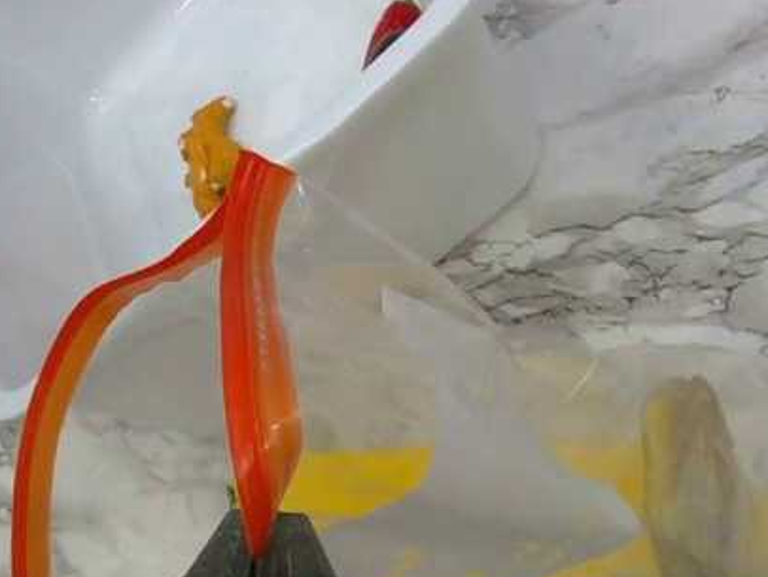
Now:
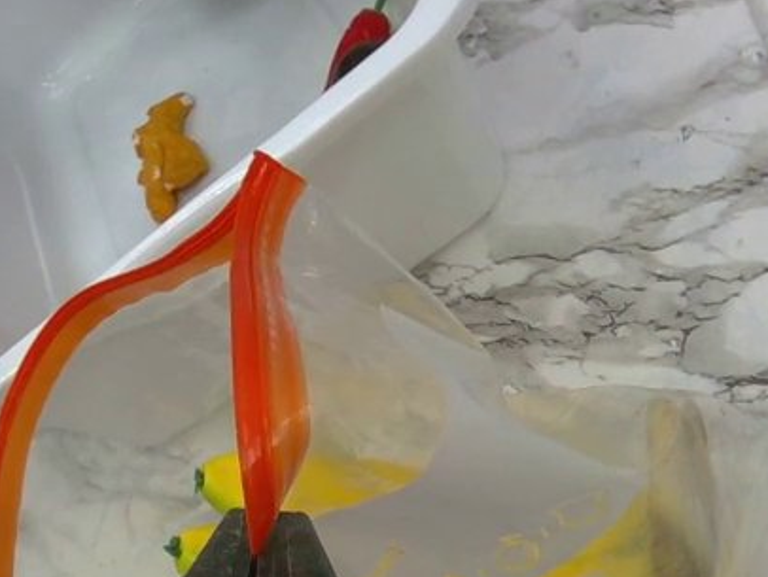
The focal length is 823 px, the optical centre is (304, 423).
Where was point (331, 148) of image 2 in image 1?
[359, 139]
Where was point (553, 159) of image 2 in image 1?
[588, 131]
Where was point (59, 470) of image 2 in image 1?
[122, 464]
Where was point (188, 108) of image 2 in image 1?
[230, 111]
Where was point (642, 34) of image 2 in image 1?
[672, 2]
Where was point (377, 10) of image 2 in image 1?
[408, 0]
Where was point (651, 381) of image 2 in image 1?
[696, 339]
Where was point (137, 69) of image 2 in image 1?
[179, 77]
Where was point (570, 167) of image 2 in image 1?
[605, 137]
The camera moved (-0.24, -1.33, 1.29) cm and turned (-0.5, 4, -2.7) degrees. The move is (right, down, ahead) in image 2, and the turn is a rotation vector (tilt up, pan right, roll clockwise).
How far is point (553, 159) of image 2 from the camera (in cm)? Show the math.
In image 1: (588, 131)
Lens distortion: small
With the camera's turn undone = (588, 131) rotated by (0.5, -4, 2.7) degrees = (539, 141)
Disparity in y = 141 - 159 = -18 px
Pixels from centre = 141 - 423 = -282 px
Depth = (focal length · move down - pixels from centre · move ahead) / disparity = (823 · (-1.33) - (-282) · 1.29) / (-18) = (-1094.59 - (-363.78)) / (-18) = -730.81 / (-18) = 40.6 cm
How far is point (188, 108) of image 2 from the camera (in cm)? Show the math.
In image 1: (230, 111)
Lens distortion: small
With the camera's turn undone = (230, 111) rotated by (0.5, -4, 2.7) degrees = (186, 96)
Disparity in y = 96 - 108 = -12 px
Pixels from centre = 96 - 423 = -327 px
Depth = (focal length · move down - pixels from centre · move ahead) / disparity = (823 · (-1.33) - (-327) · 1.29) / (-12) = (-1094.59 - (-421.83)) / (-12) = -672.76 / (-12) = 56.1 cm
